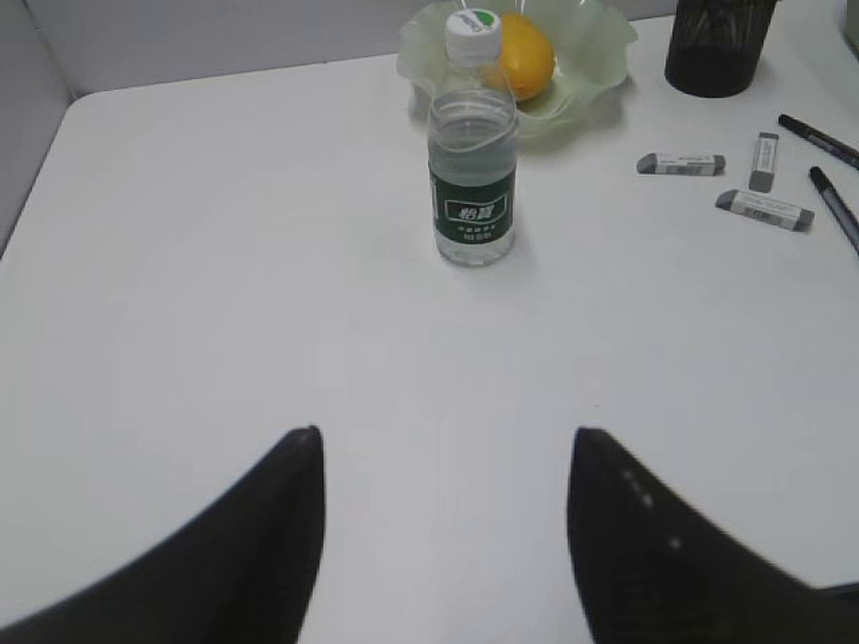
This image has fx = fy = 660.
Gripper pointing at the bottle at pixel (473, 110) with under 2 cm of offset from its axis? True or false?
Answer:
False
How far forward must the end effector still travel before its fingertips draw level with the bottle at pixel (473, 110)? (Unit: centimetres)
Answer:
31.5 cm
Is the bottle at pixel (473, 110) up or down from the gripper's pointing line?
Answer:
Up
